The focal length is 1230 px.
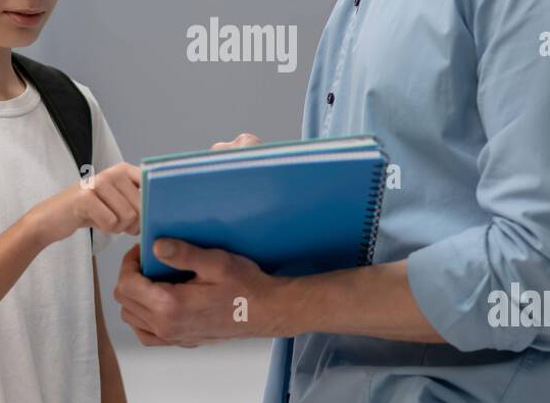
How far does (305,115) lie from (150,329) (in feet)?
1.18

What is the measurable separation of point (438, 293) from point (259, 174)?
0.79 feet

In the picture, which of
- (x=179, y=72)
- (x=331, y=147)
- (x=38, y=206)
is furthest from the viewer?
(x=179, y=72)

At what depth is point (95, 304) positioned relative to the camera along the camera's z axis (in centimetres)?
184

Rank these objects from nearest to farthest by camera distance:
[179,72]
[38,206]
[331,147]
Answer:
[331,147], [38,206], [179,72]

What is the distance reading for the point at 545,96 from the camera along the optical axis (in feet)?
4.35

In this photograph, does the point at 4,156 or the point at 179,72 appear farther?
the point at 179,72

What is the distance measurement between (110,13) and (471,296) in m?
1.10

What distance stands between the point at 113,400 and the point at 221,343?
0.50m

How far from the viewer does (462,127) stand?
56.5 inches

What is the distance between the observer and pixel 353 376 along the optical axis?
1.53m

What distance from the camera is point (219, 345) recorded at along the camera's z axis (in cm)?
232

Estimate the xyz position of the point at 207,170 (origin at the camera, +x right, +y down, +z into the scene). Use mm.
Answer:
(-75, -34, 1362)

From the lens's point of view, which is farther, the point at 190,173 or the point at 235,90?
the point at 235,90

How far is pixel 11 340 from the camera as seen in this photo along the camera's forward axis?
1.75 metres

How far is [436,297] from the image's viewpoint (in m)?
1.40

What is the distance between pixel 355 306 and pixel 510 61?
0.34 metres

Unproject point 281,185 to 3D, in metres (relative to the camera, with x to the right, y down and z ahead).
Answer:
(0.01, -0.02, 1.39)

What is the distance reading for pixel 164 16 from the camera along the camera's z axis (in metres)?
2.24

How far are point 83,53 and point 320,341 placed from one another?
870mm

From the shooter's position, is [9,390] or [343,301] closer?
[343,301]

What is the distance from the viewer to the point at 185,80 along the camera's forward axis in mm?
2241

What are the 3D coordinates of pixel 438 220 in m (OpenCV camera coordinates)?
(0.19, 0.02, 1.47)
